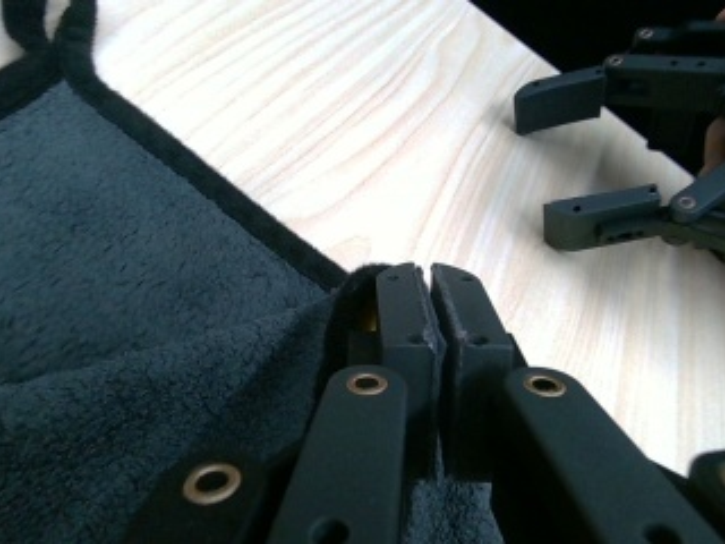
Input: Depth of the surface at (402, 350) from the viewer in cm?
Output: Approximately 7.7 centimetres
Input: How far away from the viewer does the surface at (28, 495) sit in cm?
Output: Approximately 7.8 centimetres
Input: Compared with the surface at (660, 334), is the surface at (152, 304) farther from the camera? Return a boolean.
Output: False
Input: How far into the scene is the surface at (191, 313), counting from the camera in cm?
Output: Approximately 12.2 centimetres
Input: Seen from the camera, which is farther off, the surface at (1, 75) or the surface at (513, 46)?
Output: The surface at (513, 46)
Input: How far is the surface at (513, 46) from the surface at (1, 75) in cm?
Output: Approximately 25.7 centimetres
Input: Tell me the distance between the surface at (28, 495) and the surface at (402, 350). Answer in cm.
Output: Approximately 6.2 centimetres
